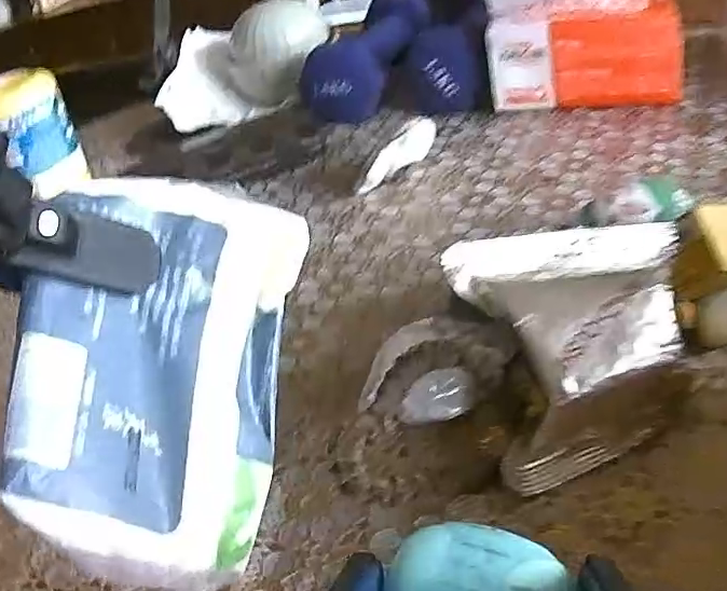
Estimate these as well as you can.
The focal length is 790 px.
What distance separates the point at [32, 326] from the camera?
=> Around 19.1 centimeters.
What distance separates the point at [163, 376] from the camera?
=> Around 20.4 centimeters.
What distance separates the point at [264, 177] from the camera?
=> Around 55.1 centimeters.
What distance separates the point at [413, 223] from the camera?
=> Around 46.2 centimeters.
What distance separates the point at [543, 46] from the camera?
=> Around 51.6 centimeters.
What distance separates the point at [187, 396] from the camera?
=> Around 20.4 centimeters.
